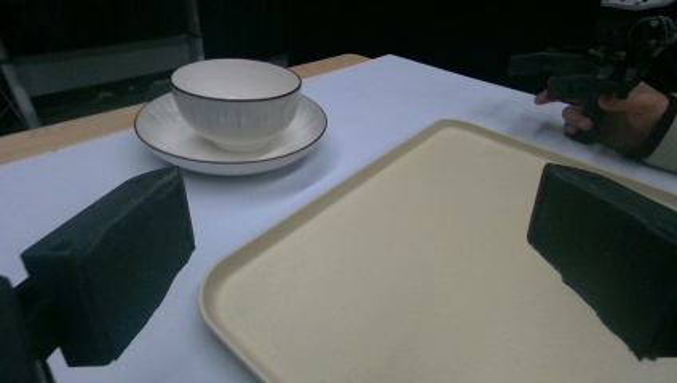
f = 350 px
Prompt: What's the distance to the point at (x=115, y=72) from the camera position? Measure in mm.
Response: 1508 mm

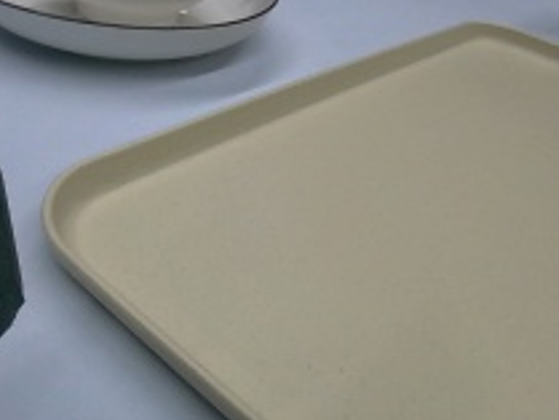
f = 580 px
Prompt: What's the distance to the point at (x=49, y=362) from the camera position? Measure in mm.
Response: 146 mm

